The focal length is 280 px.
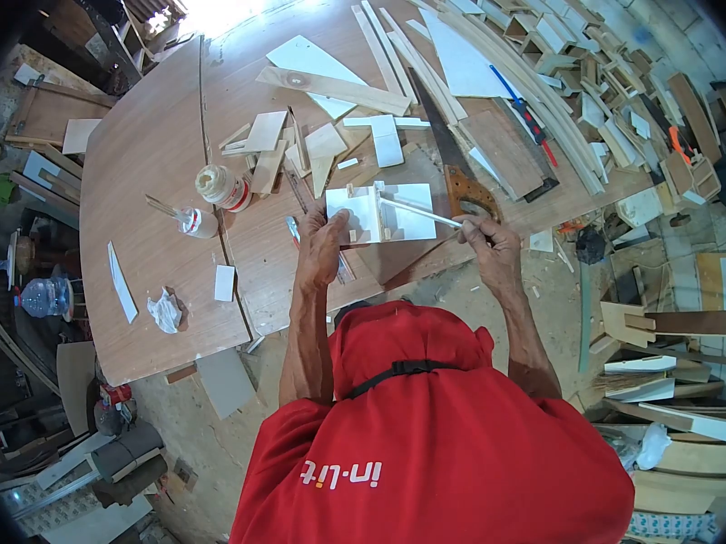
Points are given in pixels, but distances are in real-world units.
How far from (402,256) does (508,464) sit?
16.44 inches

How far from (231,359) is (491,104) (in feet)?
4.841

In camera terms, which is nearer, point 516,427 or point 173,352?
point 516,427

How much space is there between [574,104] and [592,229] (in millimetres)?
965

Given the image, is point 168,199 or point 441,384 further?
point 168,199

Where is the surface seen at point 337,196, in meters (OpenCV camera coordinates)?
(-0.039, -0.112, 0.403)

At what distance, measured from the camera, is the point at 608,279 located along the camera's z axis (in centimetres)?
118.6

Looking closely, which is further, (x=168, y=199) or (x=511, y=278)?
(x=168, y=199)

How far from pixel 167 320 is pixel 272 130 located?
0.531 metres

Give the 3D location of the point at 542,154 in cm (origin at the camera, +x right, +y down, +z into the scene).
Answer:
(41.9, -28.4, 51.6)

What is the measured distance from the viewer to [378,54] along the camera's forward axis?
0.573 metres

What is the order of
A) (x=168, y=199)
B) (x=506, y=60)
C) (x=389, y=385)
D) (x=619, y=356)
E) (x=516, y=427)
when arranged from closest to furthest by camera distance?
(x=516, y=427) → (x=389, y=385) → (x=506, y=60) → (x=168, y=199) → (x=619, y=356)

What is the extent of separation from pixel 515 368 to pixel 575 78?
0.793 metres

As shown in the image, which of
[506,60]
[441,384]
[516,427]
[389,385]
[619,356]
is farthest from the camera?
[619,356]

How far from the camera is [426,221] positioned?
398 mm

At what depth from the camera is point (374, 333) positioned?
19.08 inches

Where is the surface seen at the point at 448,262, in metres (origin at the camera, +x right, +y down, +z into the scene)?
(0.171, -0.020, 0.543)

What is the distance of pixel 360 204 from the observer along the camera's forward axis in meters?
0.401

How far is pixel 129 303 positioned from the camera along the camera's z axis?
63.4 cm

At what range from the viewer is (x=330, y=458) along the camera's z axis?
0.205m

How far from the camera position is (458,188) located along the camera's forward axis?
50.3cm

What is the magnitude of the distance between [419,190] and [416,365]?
0.257 meters

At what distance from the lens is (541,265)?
1.261 m
